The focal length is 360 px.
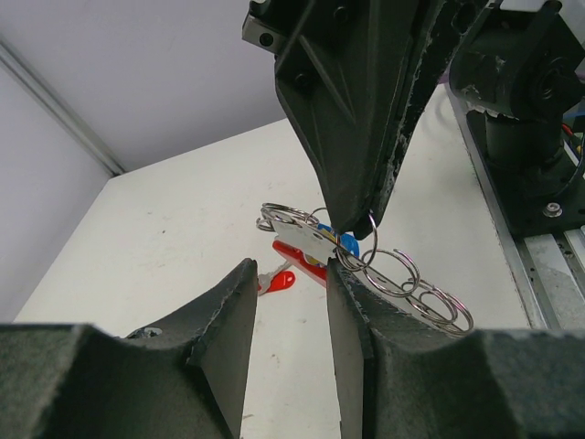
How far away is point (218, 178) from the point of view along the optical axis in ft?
1.950

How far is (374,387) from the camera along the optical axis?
2.46 inches

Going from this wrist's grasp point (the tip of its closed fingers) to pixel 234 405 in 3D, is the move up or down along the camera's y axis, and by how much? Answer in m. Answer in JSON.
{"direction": "down", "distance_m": 0.032}

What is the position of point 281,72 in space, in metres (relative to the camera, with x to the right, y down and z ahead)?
(-0.005, -0.064, 0.152)

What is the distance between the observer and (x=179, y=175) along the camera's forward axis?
0.664 meters

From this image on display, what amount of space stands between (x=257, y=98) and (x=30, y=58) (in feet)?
1.435

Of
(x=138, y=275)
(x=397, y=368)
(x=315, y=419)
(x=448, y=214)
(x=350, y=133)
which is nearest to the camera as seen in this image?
(x=397, y=368)

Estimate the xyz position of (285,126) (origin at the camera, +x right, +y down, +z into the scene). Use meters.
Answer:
(-0.012, -0.166, 0.618)

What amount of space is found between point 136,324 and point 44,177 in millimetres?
438

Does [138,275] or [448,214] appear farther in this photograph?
[138,275]

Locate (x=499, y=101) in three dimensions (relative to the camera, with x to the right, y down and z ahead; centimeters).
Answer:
(16.5, -9.7, 28.3)

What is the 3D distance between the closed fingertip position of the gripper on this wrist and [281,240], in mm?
12

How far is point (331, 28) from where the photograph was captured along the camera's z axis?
0.138m

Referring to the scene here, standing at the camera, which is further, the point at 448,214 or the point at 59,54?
the point at 59,54

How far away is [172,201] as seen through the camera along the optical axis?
610mm

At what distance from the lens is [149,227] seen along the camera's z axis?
23.07 inches

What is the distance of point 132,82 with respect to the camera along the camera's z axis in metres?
0.688

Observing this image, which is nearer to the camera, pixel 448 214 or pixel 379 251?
pixel 379 251

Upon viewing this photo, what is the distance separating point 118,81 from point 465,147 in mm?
634

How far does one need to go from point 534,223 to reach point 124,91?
719 millimetres

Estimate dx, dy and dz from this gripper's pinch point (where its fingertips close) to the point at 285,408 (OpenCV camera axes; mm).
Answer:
(-6, 137, 149)

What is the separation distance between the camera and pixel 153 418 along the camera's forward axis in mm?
51

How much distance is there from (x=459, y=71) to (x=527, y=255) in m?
0.169

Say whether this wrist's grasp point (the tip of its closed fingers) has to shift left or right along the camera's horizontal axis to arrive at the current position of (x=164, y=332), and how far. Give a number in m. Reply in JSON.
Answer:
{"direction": "left", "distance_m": 0.027}

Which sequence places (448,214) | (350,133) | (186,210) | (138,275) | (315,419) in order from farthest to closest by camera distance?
(186,210) > (138,275) > (448,214) > (315,419) > (350,133)

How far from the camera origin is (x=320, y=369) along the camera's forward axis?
0.309 metres

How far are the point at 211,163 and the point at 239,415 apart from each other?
57.4cm
